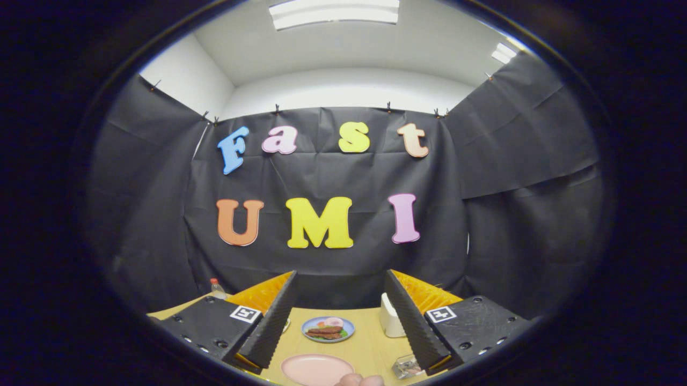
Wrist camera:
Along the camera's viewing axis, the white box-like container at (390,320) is 397 millimeters out.
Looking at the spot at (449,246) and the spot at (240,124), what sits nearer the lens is the spot at (449,246).
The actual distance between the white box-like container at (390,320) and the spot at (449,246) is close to 615 millimeters.
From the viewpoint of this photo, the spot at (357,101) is 1158 millimeters away.
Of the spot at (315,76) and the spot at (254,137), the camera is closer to the spot at (254,137).
